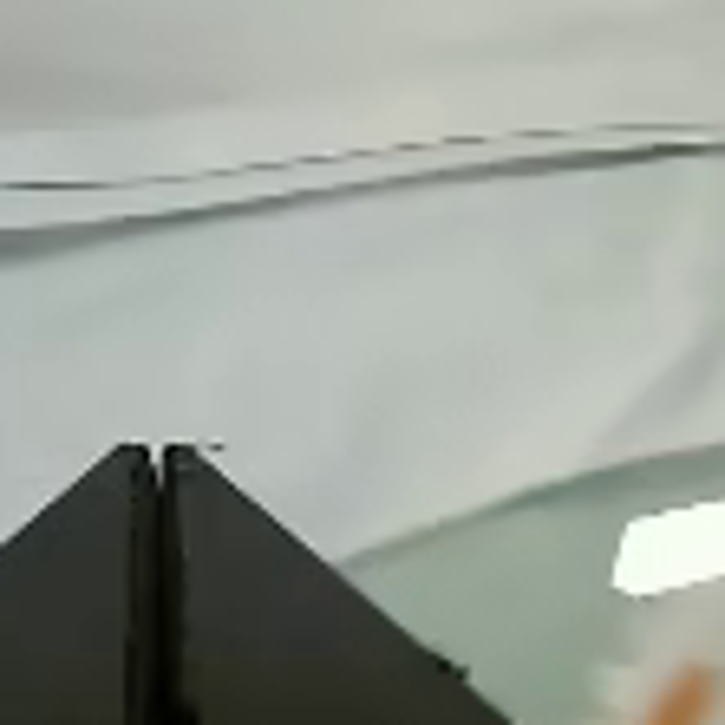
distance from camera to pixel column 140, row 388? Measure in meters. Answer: The range from the camera to pixel column 140, row 388 is 0.284 m.
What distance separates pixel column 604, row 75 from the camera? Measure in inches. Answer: The z-distance from the camera to pixel column 604, row 75 is 14.0 in.
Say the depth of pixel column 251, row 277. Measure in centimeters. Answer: The distance from the camera to pixel column 251, row 277 is 29.5 cm.
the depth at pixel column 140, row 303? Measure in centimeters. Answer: In this image, the depth of pixel column 140, row 303 is roughly 27.8 cm.
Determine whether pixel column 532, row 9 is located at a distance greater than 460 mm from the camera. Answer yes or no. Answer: No
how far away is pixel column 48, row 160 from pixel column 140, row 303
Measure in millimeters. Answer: The distance separating pixel column 140, row 303 and pixel column 48, row 160 is roughly 36 mm.
